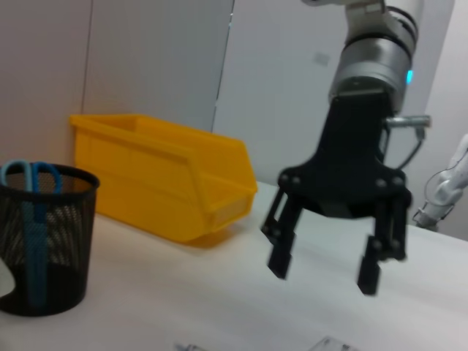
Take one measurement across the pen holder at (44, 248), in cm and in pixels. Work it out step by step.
Real span ≈ 12.7 cm
Edge pixels: (49, 163), (49, 314)
Apparent span = 314 - 163 = 151 px
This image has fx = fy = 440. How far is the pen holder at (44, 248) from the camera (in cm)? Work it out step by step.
Depth = focal length · real span / apparent span = 440 · 12.7 / 151 = 37.0 cm
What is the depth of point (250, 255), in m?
0.54
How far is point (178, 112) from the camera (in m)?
0.81
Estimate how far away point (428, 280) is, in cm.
57.3
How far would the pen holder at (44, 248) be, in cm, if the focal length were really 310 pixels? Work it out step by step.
Depth = focal length · real span / apparent span = 310 · 12.7 / 151 = 26.1 cm
